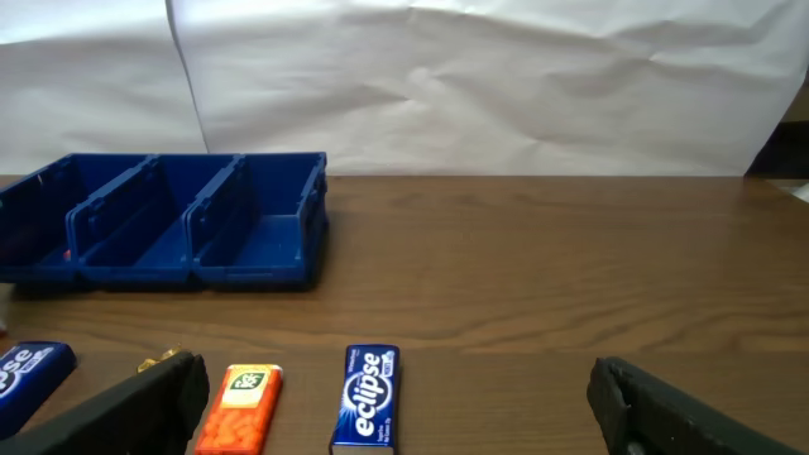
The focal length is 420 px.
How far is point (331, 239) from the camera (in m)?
0.47
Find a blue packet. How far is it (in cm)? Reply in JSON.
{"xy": [363, 436], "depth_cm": 23.9}
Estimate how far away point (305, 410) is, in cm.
28.0
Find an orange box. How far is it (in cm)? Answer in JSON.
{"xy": [237, 422], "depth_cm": 25.4}
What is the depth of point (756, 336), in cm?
33.7
